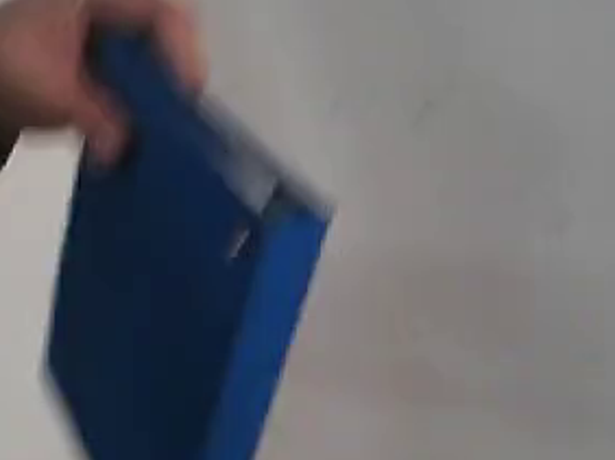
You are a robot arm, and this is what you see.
camera range to point (546, 59): 30.3 inches
farther from viewpoint point (35, 458) vs point (428, 206): point (35, 458)
distance camera to point (448, 441): 37.0 inches
point (533, 315) depth (from camera): 32.9 inches
lens-to-point (380, 162) distance: 35.4 inches
point (546, 59) distance from point (35, 458): 26.3 inches
